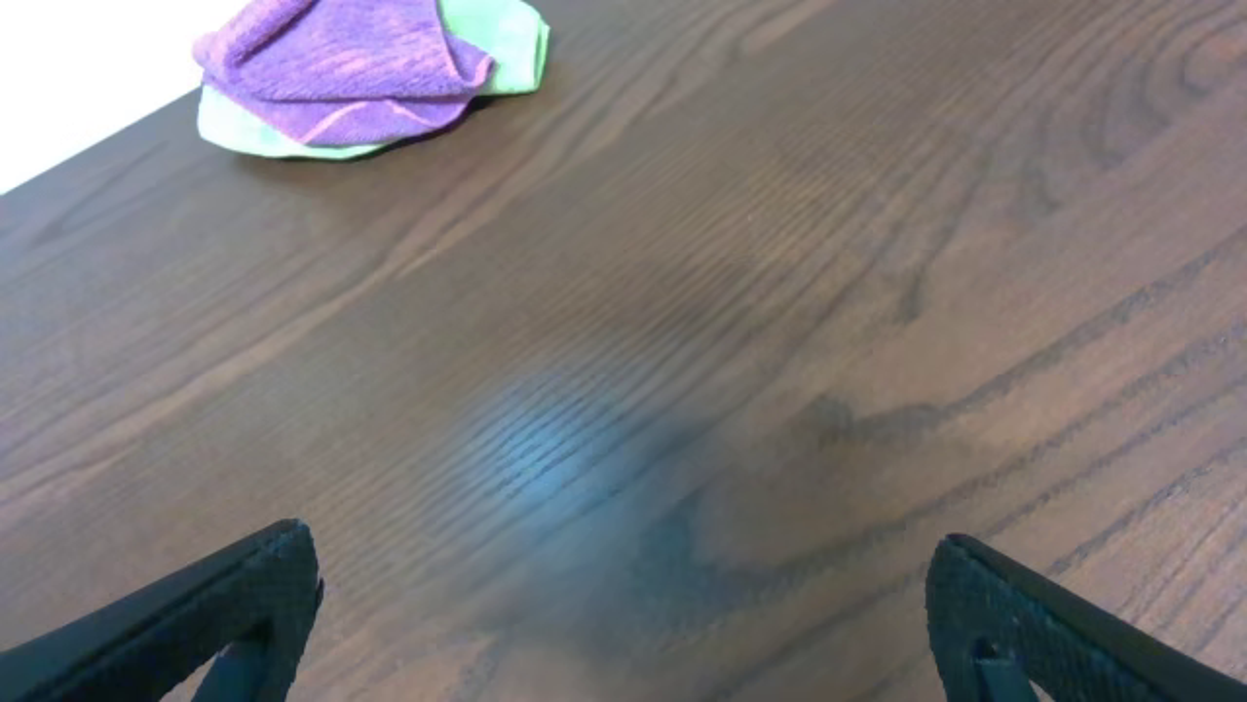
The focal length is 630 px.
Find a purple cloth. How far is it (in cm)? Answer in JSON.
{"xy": [353, 71], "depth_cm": 34.4}
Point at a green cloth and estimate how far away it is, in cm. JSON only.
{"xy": [230, 129], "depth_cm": 40.2}
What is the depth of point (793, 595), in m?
0.189
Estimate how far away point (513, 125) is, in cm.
36.6
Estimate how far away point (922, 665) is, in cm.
17.2
